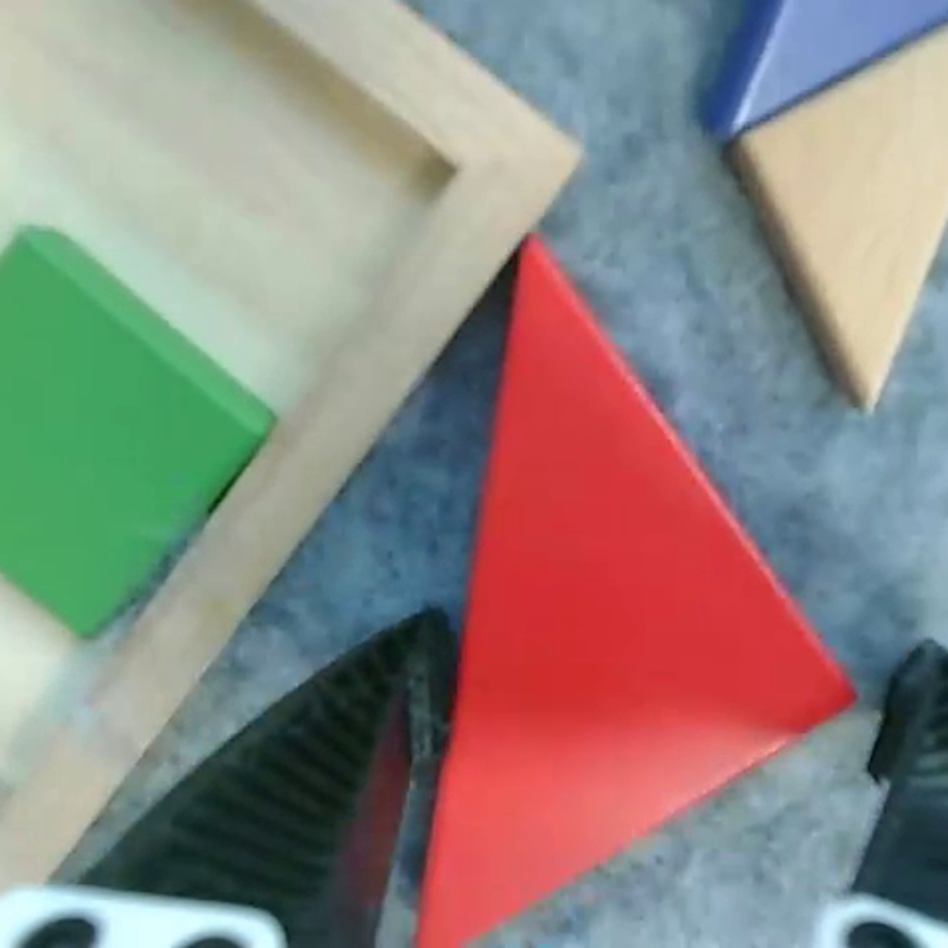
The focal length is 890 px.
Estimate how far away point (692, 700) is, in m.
0.110
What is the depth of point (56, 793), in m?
0.116
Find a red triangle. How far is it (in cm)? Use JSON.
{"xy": [640, 660], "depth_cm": 10.9}
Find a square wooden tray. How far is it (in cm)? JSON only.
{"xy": [293, 167], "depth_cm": 10.6}
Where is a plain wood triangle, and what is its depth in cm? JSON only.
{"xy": [857, 173], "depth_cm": 9.7}
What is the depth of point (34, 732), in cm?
12.0
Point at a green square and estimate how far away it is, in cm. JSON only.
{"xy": [62, 430], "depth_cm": 10.4}
